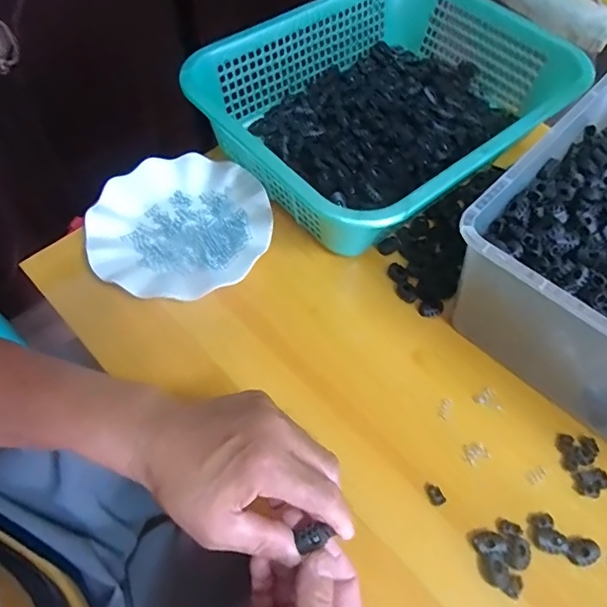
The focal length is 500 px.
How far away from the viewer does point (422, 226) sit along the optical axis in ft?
1.756

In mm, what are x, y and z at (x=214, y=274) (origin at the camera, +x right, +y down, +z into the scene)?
(-86, -28, 481)

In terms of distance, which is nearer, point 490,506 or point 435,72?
point 490,506

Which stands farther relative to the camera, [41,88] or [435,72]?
[41,88]

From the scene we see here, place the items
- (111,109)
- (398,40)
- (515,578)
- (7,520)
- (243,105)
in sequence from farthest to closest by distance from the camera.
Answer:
1. (111,109)
2. (398,40)
3. (243,105)
4. (7,520)
5. (515,578)

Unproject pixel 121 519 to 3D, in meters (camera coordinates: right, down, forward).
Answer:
(-0.177, 0.210, 0.488)

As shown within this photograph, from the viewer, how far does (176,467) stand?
288 mm

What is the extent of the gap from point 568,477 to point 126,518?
0.402 meters

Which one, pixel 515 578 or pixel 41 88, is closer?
pixel 515 578

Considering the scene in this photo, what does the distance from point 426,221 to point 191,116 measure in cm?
56.4

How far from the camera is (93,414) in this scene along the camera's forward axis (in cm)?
30.4

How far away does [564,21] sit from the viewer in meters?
0.783

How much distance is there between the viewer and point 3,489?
419 mm

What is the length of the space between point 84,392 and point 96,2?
61.2 centimetres

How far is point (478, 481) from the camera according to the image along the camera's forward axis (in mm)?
408

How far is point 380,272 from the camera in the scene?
50.6 cm

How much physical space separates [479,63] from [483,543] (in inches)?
21.84

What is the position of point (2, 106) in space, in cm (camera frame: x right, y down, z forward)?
(-42.4, -27.8, 68.1)

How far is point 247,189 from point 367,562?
14.44 inches

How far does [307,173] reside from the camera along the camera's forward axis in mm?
526

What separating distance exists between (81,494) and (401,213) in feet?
1.269

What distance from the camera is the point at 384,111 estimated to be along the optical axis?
548 millimetres

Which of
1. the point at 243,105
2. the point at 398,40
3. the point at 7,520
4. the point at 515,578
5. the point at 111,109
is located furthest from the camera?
the point at 111,109
